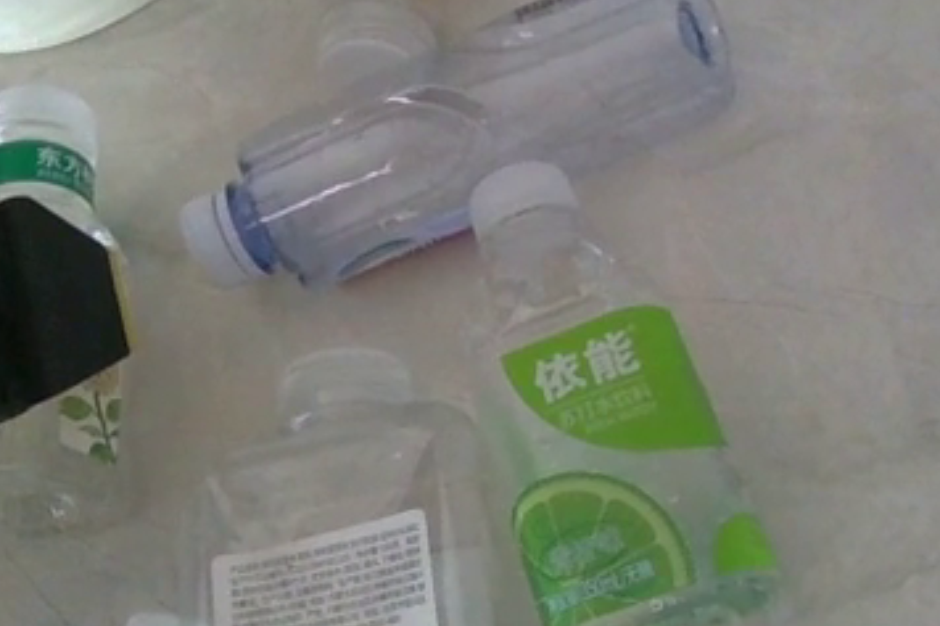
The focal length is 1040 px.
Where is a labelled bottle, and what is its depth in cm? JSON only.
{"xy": [645, 550], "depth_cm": 23.6}
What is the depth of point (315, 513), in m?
0.270
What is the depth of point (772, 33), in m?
0.355
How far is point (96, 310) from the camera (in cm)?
30.6
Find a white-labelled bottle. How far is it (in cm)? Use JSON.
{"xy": [46, 471], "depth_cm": 33.6}
